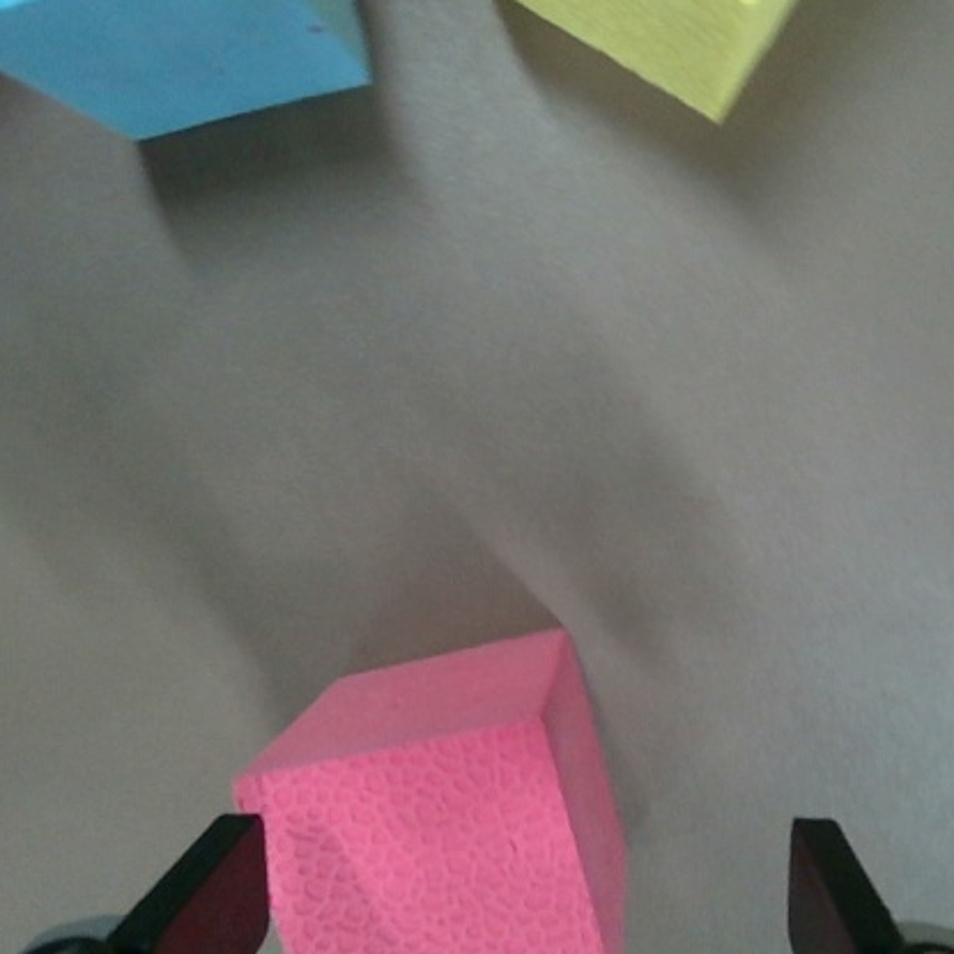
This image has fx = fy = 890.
When pixel columns are numbered from the left, which object has the smaller column index, the light blue block at x=155, y=56 or the yellow block at x=693, y=35? Answer: the light blue block
To keep a napkin apart from the light blue block at x=155, y=56, which side of the photo, left or right, should it be placed on? Answer: right
Suppose you tipped the photo onto its side so its top edge faced right. Which of the pink-red block at x=435, y=798 or the light blue block at x=155, y=56 would sit nearer the right edge? Answer: the light blue block
If a vertical line is drawn on the image halfway between the yellow block at x=693, y=35 and the pink-red block at x=435, y=798, is the pink-red block at x=435, y=798 to its left or right? Answer: left
